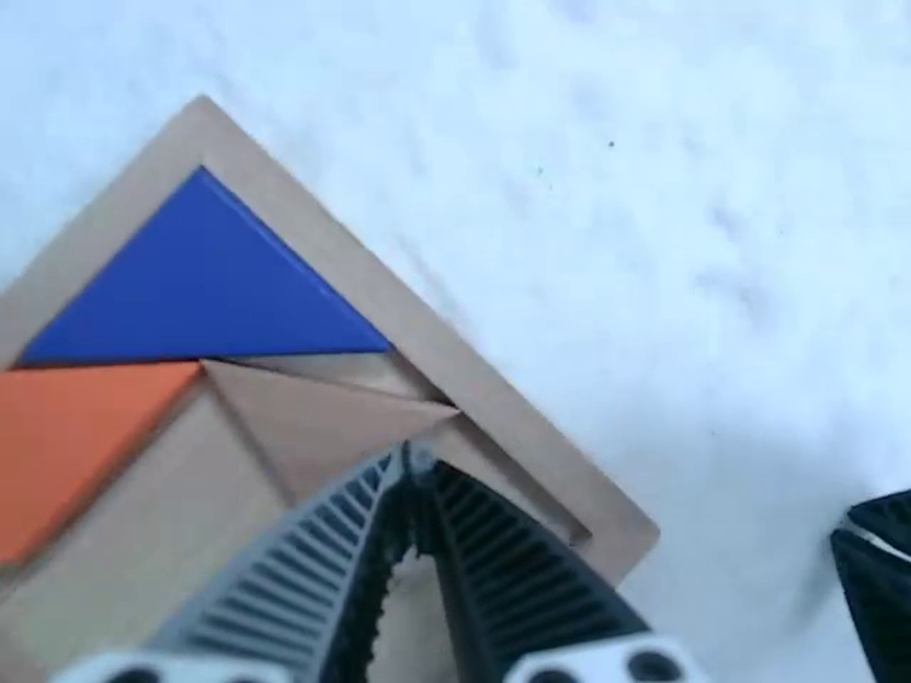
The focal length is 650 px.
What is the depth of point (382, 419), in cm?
11.9
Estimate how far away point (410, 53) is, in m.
0.11
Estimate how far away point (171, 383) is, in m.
0.11
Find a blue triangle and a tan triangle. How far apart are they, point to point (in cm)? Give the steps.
Blue triangle: pixel (204, 283), depth ~ 11.2 cm
Tan triangle: pixel (315, 427), depth ~ 11.9 cm
Gap across the image ~ 3.1 cm
Depth gap = 11.9 - 11.2 = 0.7 cm
Straight-line distance = sqrt(gap across the image**2 + depth gap**2) = sqrt(3.1**2 + 0.7**2) = 3.2 cm
